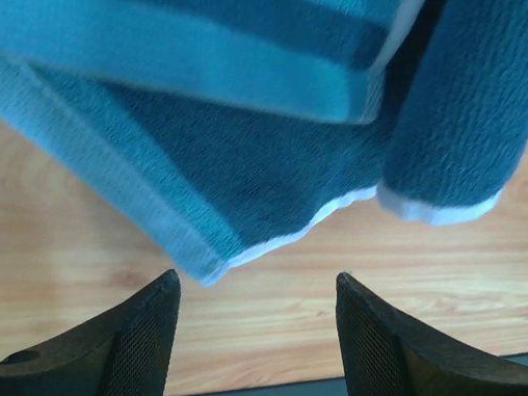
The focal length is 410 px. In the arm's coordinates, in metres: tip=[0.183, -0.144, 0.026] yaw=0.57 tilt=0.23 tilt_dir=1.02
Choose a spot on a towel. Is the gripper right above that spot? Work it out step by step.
Towel: pixel (334, 109)
Going straight down, the gripper lands at: (251, 265)
Offset right in the image: about 0.021 m
Offset up in the image: about 0.068 m
Image right, in the arm's axes = (cos(yaw), sin(yaw)) = (cos(0.57), sin(0.57)) = (0.842, 0.540)
Image up, in the arm's axes = (-sin(yaw), cos(yaw)) = (-0.540, 0.842)
Move = offset right * image right + offset up * image up = 0.021 * (0.842, 0.540) + 0.068 * (-0.540, 0.842) = (-0.019, 0.069) m
Target = tip + move = (0.183, -0.144) + (-0.019, 0.069) = (0.164, -0.075) m
Length of the move = sqrt((-0.019)^2 + 0.069^2) = 0.072 m
Lined up (within 0.02 m)? 0.072 >= 0.02, so no
